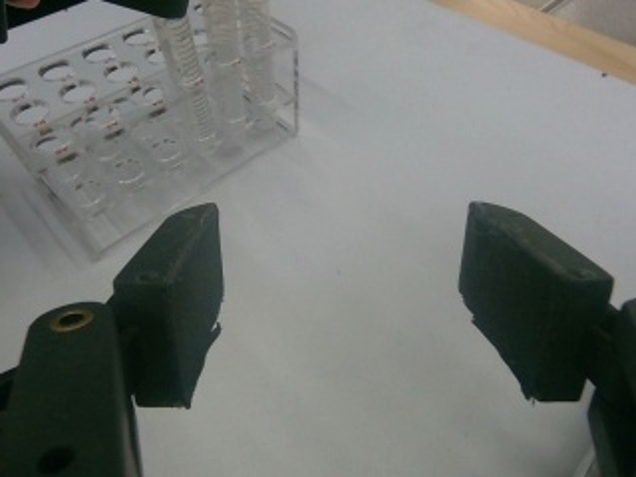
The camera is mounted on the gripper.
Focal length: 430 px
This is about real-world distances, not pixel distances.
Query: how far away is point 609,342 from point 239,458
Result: Around 156 mm.
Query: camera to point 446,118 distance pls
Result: Around 311 mm.
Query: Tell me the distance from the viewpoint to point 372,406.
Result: Around 195 mm.
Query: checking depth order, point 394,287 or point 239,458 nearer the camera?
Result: Point 239,458.
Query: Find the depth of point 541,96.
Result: Around 328 mm.
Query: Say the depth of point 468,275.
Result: Around 100 mm.
